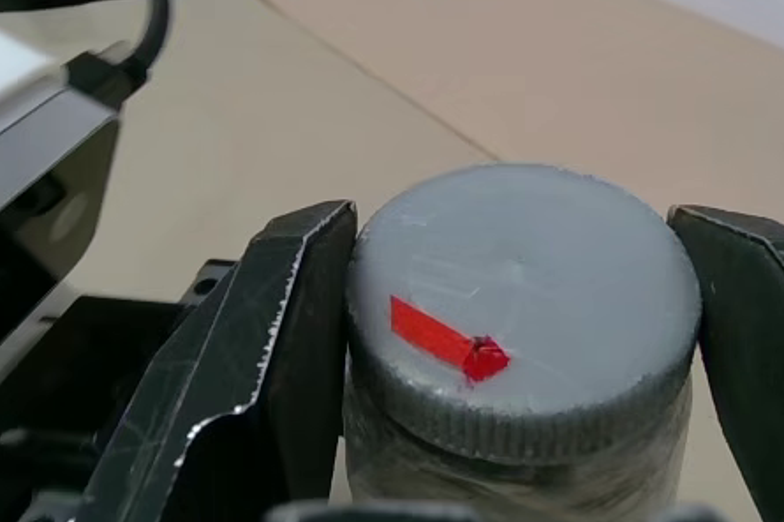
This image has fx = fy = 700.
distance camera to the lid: 88 millimetres
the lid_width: 43 millimetres
